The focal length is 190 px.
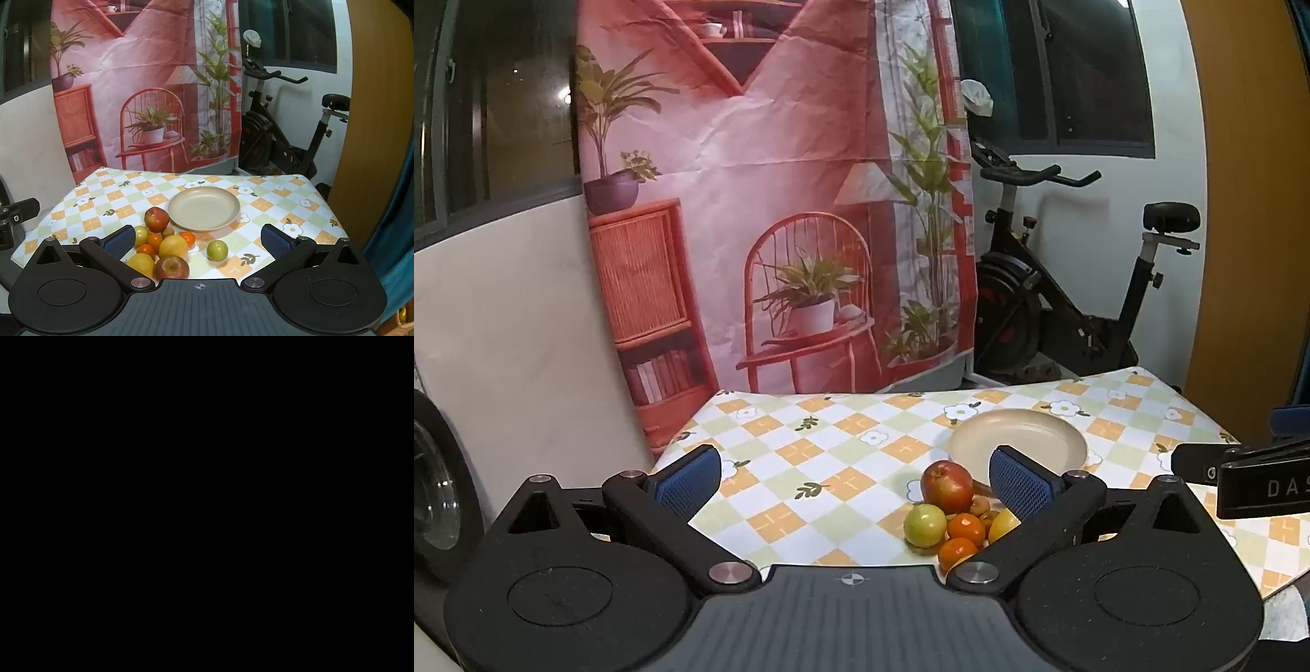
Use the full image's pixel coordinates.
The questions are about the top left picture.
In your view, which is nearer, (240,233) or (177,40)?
(240,233)

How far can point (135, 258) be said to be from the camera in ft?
1.111

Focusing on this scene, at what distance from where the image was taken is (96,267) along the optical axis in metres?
0.068

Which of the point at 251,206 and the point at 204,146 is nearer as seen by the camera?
the point at 251,206

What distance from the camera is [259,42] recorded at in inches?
55.79

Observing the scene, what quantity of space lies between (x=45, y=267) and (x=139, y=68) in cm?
109.6

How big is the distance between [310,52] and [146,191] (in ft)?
5.288

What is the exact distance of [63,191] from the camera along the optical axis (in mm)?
1161

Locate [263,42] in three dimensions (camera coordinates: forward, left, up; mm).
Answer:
(1496, -652, 1390)

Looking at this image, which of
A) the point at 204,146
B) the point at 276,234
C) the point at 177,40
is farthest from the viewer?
the point at 204,146

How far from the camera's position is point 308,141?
4.419 feet

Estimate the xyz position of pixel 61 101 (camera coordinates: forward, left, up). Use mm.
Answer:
(725, 686, 402)

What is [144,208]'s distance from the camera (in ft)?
1.823

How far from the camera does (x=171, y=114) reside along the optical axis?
44.50 inches

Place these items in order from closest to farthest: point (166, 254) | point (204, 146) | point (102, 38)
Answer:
point (166, 254), point (102, 38), point (204, 146)

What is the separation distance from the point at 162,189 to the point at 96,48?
81.3cm

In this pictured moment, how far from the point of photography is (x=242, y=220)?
0.494 meters

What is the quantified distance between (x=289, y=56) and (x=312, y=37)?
0.309m

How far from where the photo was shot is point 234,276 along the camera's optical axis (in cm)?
34.7

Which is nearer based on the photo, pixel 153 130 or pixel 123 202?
pixel 123 202

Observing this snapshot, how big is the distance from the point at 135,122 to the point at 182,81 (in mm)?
379

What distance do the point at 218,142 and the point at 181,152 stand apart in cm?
30.9

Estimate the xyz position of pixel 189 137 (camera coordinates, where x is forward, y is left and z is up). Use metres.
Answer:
(1.271, 0.058, 0.296)
